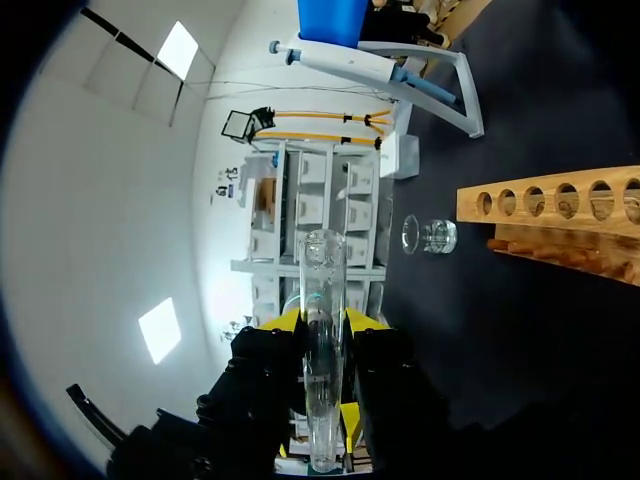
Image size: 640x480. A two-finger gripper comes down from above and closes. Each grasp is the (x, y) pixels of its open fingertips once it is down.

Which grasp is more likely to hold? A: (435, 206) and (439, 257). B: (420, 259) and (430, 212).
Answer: B

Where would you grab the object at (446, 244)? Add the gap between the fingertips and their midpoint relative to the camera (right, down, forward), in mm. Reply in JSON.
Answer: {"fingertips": [[423, 260], [425, 210]], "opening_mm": 85, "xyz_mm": [171, 3, 330]}

